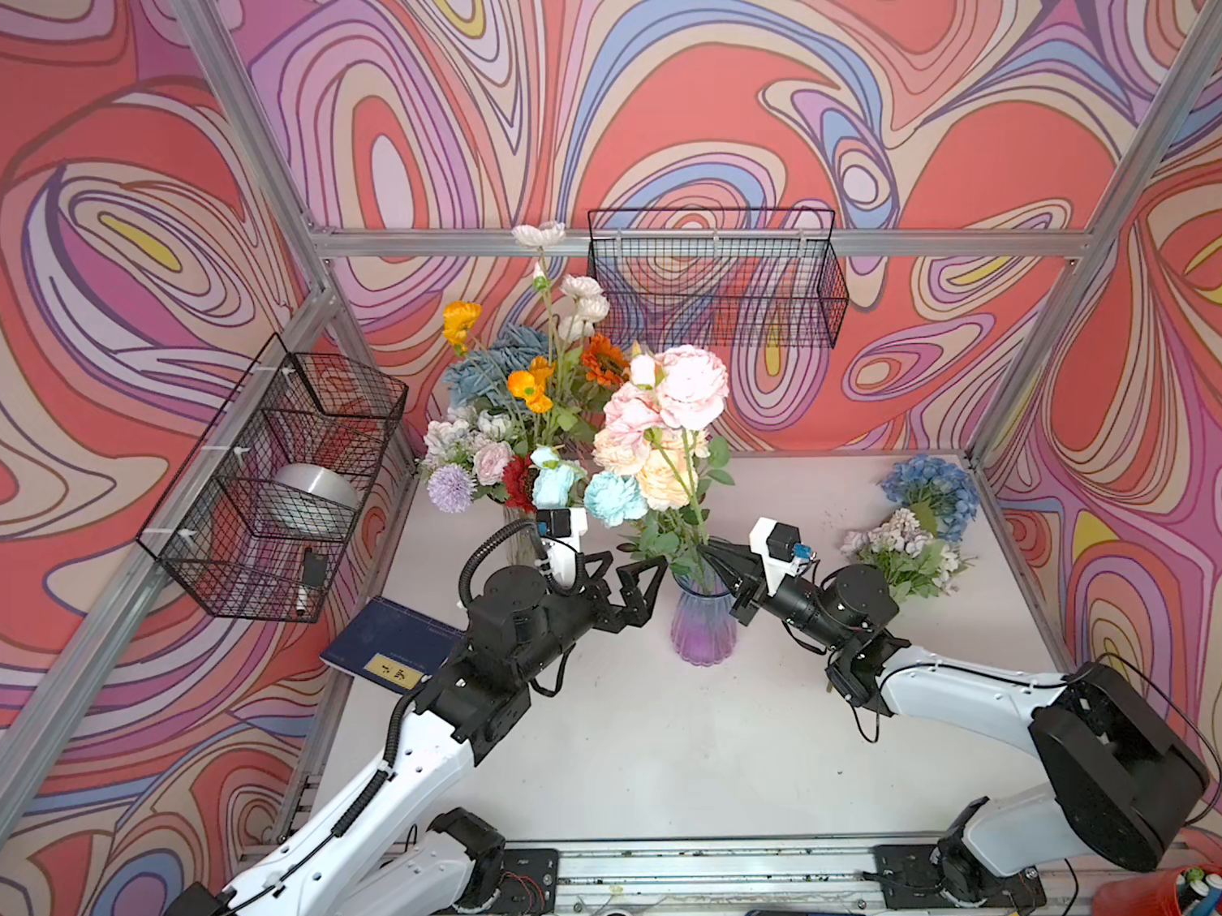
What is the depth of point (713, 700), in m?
0.918
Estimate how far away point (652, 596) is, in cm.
66.7
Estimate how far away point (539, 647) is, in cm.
59.8
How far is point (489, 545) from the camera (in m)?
0.501
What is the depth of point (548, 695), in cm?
61.8
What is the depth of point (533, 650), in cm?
59.3
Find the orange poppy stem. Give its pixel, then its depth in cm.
(528, 384), 72.3 cm
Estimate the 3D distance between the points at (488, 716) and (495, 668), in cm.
5.3
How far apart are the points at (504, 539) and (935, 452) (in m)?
1.082
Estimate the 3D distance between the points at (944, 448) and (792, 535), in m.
0.839
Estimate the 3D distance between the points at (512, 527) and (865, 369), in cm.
86.0
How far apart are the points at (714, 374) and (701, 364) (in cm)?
1.4
